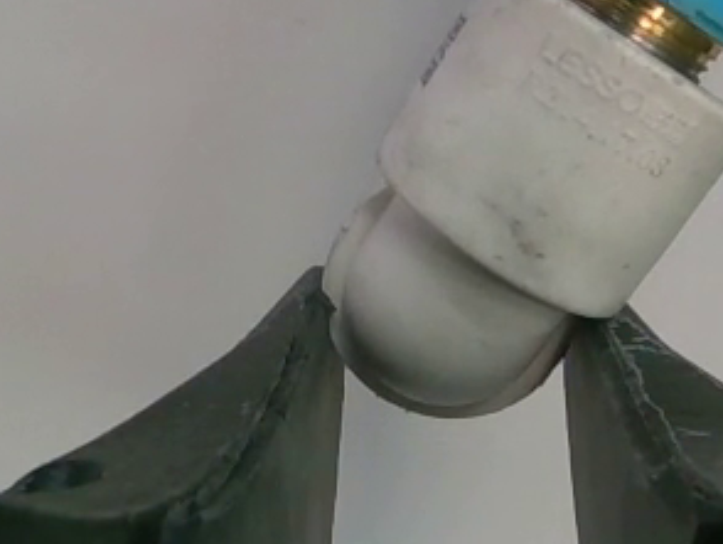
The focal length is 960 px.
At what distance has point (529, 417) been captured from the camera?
367mm

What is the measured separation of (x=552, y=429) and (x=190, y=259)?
7.08 inches

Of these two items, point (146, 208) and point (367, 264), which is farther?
point (146, 208)

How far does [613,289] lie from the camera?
0.108 metres

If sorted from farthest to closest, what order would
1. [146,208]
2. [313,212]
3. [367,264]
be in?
[146,208], [313,212], [367,264]

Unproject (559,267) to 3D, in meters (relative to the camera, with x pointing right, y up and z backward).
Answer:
(0.022, 0.001, -0.104)

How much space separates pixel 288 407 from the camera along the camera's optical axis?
0.318 ft

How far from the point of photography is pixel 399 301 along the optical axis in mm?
113

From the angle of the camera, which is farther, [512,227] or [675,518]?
[512,227]

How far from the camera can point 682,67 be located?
10.1 cm

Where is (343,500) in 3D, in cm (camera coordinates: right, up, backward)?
(-0.6, -9.1, -39.8)

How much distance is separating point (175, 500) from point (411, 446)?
12.75 inches

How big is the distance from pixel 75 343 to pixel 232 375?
0.379 meters

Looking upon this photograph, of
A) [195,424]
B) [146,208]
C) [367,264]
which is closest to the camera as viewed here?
[195,424]

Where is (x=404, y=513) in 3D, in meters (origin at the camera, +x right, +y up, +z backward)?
(0.018, -0.094, -0.386)

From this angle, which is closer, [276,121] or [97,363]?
[276,121]

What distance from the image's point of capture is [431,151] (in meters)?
0.107

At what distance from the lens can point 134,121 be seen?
465 mm

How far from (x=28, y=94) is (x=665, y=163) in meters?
0.449

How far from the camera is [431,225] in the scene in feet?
0.359

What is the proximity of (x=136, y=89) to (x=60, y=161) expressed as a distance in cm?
5.3

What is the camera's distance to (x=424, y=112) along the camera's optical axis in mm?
109

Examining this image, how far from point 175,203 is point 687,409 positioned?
380 millimetres
